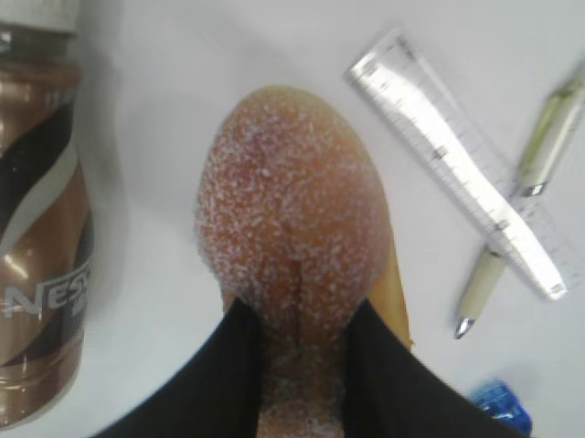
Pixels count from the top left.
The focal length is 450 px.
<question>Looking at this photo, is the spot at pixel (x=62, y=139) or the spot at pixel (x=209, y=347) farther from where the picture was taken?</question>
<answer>the spot at pixel (x=62, y=139)</answer>
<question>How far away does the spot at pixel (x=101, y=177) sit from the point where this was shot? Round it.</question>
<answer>19 centimeters</answer>
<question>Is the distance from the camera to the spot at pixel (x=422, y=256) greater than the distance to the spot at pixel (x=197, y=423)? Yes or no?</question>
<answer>yes</answer>
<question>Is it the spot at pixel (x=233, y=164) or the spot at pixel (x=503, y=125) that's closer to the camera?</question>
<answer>the spot at pixel (x=233, y=164)</answer>
